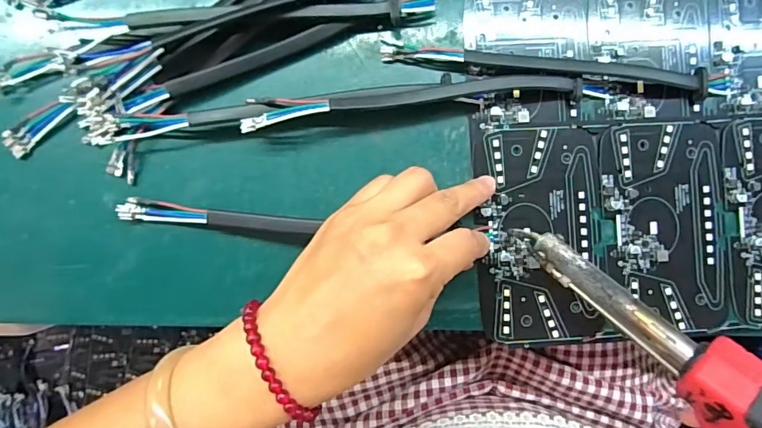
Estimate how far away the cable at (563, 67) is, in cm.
28.4
